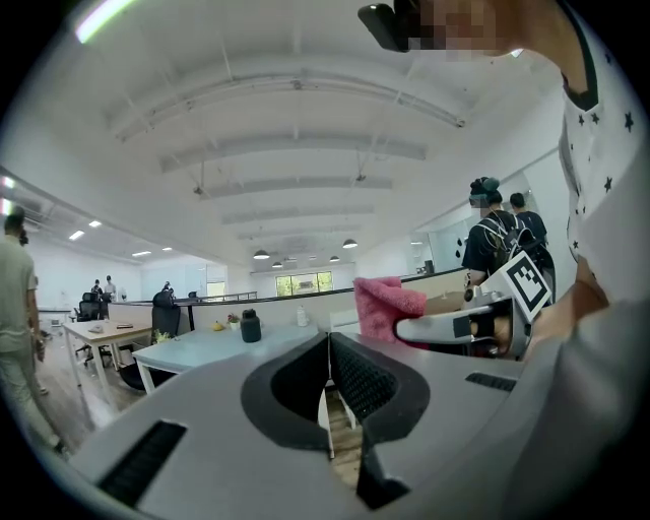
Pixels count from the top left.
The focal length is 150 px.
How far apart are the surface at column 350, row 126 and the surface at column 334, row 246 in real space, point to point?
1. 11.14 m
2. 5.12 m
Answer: 2. 5.12 m
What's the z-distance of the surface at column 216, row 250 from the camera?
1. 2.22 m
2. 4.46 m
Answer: 2. 4.46 m
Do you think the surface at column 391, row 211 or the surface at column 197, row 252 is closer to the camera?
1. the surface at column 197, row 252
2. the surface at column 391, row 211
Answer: 1. the surface at column 197, row 252
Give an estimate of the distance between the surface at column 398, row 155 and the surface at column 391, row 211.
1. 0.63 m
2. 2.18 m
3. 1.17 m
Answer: 2. 2.18 m
